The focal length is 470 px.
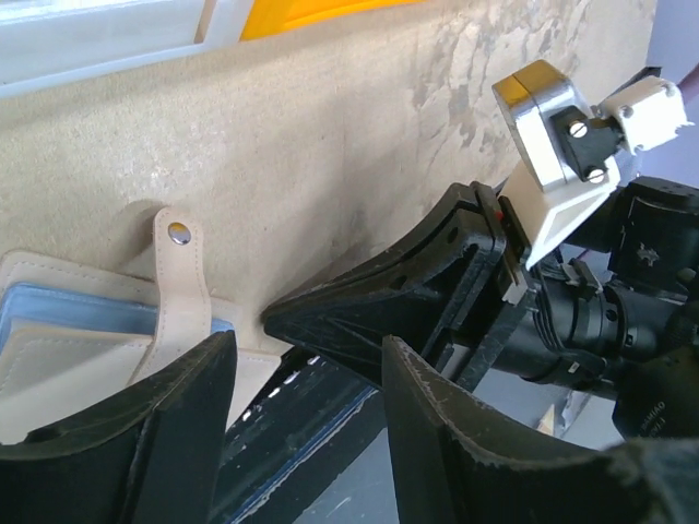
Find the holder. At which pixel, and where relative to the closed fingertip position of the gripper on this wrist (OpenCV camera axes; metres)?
(49, 349), offset (-0.102, 0.008, 0.028)

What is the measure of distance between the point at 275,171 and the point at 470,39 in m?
0.176

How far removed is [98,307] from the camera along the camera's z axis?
18.3 cm

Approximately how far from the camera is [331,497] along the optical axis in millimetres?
344

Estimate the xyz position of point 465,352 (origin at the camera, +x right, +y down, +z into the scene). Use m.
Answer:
(0.051, 0.040, 0.210)

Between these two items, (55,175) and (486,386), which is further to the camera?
(486,386)

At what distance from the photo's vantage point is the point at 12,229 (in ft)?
0.511

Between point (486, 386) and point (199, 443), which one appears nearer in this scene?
point (199, 443)

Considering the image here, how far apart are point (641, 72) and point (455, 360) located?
57.0 cm

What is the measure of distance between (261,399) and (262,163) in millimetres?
133

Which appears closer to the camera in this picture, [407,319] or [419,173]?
[407,319]

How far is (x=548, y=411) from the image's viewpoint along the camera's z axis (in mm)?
704

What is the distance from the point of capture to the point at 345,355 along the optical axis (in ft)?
0.808

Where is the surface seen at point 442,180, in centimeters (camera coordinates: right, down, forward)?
(6.6, -5.8, 33.9)

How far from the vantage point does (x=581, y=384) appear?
0.740 feet

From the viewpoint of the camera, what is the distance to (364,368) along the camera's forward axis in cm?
24.5

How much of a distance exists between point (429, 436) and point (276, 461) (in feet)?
0.785

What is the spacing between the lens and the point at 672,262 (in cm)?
37.0
